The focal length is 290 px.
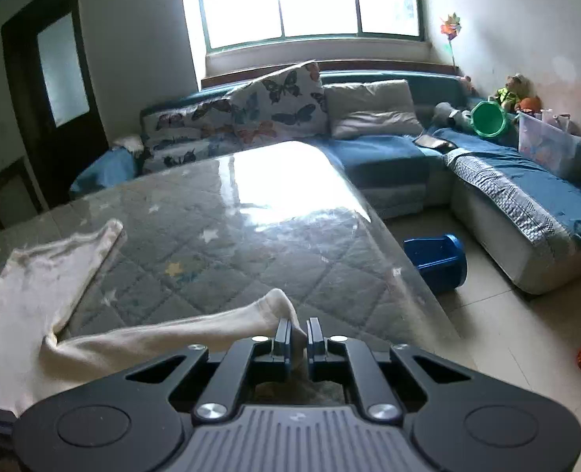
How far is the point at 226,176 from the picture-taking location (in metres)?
0.461

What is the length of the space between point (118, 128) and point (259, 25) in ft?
4.804

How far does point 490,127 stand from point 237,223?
5.834 feet

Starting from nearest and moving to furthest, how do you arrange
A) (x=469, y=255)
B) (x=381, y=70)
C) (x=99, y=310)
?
(x=99, y=310)
(x=469, y=255)
(x=381, y=70)

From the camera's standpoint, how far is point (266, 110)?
1.620 metres

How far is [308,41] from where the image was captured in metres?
2.095

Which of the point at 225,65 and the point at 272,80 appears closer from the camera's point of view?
the point at 272,80

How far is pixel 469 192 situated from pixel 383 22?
77.57 inches

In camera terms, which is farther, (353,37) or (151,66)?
(353,37)

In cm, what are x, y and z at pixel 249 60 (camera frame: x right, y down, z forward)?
(-34.9, -148.3, 214.3)

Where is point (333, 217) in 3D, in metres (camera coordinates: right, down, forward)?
(0.047, -0.020, 0.316)

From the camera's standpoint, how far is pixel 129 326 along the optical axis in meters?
0.220

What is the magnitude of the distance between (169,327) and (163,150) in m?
1.610

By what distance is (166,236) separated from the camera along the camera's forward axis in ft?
1.091

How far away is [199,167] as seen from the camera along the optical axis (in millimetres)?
519

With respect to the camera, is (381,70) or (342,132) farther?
(381,70)

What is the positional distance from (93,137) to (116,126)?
0.365 metres

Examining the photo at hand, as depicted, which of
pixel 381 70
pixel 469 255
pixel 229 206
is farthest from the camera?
pixel 381 70

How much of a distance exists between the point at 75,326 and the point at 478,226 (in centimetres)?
148.0

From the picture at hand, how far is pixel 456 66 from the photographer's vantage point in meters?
1.833

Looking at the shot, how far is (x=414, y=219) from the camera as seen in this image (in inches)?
56.89

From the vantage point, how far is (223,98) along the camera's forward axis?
1610mm

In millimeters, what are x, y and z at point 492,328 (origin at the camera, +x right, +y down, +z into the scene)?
(727, 321, 839)
